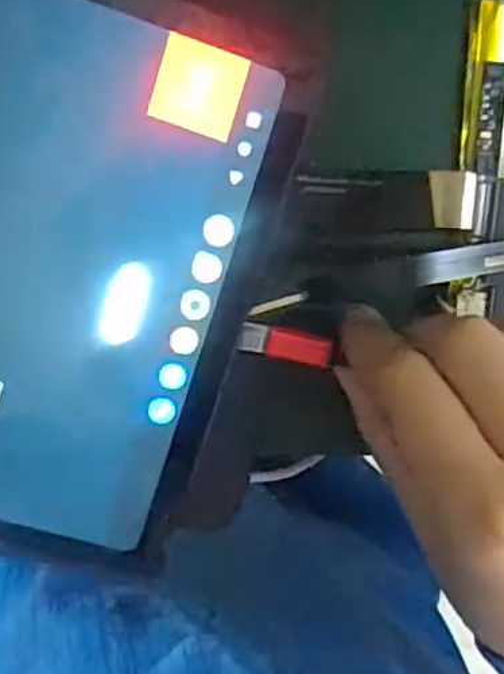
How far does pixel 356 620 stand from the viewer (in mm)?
245

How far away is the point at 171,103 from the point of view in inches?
7.45

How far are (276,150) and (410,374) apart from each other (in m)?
0.066

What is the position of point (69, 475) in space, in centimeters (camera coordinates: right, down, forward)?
(-5.1, 3.9, 21.5)

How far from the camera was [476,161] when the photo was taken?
22.2 cm

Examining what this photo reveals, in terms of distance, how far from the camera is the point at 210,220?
196 millimetres

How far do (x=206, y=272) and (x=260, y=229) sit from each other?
18 millimetres

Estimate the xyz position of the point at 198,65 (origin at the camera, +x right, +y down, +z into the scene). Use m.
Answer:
(-0.013, -0.066, 0.187)

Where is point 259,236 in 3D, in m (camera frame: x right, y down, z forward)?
(0.002, -0.026, 0.199)

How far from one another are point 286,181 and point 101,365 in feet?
0.246

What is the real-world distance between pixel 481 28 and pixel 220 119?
0.085 m

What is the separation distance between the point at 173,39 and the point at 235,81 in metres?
0.018

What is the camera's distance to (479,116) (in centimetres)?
22.0

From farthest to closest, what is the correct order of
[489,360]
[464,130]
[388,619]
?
1. [388,619]
2. [464,130]
3. [489,360]

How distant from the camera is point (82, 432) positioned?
21.8 centimetres

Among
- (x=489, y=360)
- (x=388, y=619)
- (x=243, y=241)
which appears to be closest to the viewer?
(x=489, y=360)

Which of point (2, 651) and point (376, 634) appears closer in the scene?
point (2, 651)

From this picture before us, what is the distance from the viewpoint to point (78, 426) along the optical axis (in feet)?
0.717

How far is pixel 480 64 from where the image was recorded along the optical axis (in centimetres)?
21.8

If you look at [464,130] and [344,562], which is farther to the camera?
[344,562]

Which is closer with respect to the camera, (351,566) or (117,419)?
(117,419)

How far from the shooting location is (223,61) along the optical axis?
0.614ft

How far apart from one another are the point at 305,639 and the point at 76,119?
0.171 meters
